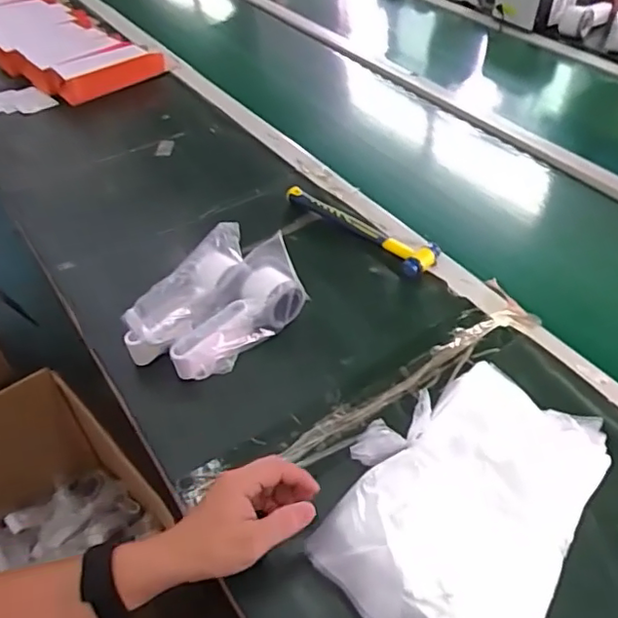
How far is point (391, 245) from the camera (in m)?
0.793
